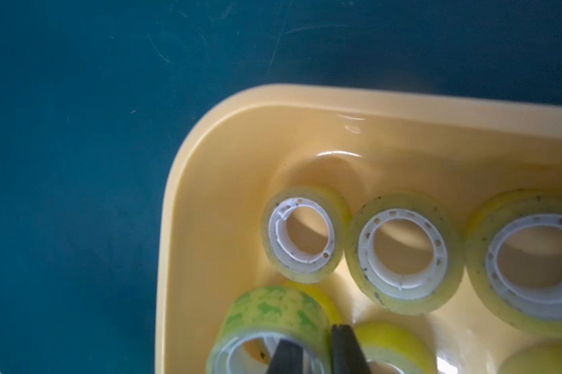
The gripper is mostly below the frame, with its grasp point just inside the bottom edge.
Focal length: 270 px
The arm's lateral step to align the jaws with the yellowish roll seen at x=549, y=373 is 92 millimetres right.
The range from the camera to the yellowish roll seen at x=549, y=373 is 101 millimetres.
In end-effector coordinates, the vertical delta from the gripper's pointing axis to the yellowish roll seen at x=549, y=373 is 12 millimetres down.
